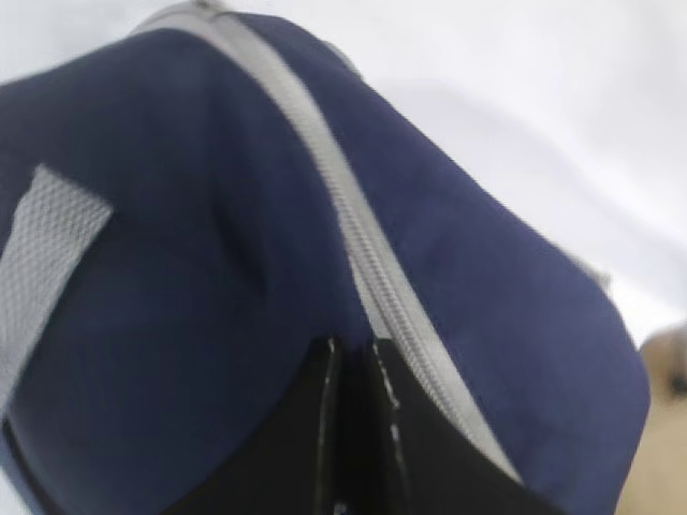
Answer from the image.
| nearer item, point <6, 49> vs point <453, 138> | Point <6, 49> |
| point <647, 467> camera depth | 1.19m |
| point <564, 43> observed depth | 0.48m |
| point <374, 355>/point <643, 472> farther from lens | Point <643, 472> |
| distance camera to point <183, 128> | 0.15m |
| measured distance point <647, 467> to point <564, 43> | 1.09m |
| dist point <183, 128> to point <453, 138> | 0.31m |
